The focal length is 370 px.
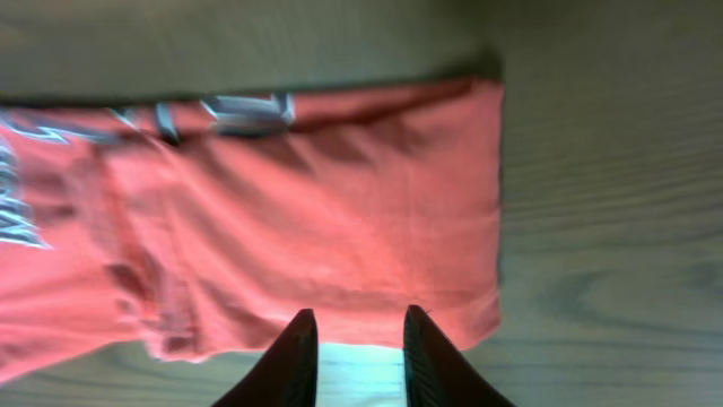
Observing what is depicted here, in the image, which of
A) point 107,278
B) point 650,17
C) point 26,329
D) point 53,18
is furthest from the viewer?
point 26,329

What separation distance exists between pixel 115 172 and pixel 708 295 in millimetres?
351

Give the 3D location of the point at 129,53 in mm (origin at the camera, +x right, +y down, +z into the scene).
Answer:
(-120, -78, 190)

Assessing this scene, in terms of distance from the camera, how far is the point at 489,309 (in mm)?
230

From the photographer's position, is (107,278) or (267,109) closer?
(267,109)

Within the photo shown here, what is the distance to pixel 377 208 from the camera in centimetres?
20.8

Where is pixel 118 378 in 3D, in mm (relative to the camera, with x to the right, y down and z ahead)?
(-193, 142, 292)

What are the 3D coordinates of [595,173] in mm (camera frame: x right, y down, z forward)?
(125, -15, 191)

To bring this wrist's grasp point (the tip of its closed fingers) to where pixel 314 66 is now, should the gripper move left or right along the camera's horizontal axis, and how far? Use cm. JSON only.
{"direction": "left", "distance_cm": 2.2}

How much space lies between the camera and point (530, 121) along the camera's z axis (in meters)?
0.18

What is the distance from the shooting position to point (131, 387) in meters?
0.29

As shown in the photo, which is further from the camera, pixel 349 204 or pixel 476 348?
pixel 476 348

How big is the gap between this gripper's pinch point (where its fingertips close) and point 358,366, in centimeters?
18.4

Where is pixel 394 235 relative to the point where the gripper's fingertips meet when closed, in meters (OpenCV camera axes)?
(0.021, -0.015, 0.116)

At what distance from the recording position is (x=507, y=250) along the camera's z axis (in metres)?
0.21

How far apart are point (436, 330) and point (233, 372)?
9.76 inches

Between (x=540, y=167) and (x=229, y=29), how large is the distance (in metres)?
0.17

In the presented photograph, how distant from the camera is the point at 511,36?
170mm

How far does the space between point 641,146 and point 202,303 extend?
10.41 inches

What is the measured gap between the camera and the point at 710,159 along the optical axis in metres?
0.18

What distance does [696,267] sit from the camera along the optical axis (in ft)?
0.68

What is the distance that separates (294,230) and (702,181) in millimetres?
218

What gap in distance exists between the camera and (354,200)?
0.681 ft

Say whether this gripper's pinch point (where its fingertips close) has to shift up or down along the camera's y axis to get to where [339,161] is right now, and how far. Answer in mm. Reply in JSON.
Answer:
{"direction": "up", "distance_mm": 57}

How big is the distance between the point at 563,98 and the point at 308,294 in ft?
0.58

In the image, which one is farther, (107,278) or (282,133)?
(107,278)

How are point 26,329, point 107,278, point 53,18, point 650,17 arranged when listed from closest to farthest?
point 650,17 → point 53,18 → point 107,278 → point 26,329
